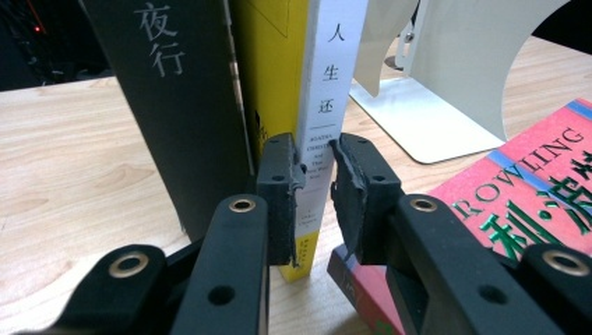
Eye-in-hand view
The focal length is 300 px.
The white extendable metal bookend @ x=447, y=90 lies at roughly 289 millimetres from the camera.
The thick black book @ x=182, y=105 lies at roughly 109 millimetres from the camera.
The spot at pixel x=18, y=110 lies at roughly 280 millimetres from the camera.
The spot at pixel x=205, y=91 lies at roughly 109 millimetres from the camera.
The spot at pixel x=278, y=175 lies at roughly 79 millimetres from the camera.
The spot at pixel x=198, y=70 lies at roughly 104 millimetres from the camera.
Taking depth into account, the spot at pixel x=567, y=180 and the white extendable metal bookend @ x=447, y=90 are 177 millimetres apart.
